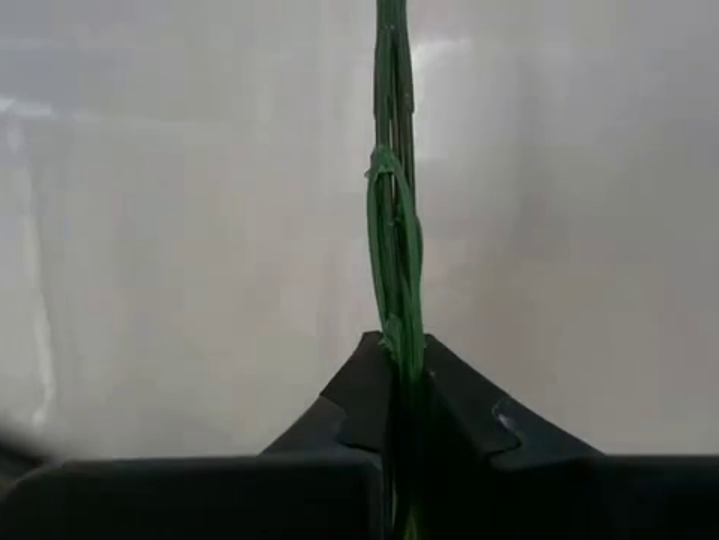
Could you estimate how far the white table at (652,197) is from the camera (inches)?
approx. 6.7 inches
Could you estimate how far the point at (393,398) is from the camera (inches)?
approx. 3.0 inches
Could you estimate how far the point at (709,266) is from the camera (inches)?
approx. 6.7 inches
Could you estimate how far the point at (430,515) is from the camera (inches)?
approx. 3.3 inches
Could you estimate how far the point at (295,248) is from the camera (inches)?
approx. 8.5 inches
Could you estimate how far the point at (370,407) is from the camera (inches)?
approx. 2.8 inches
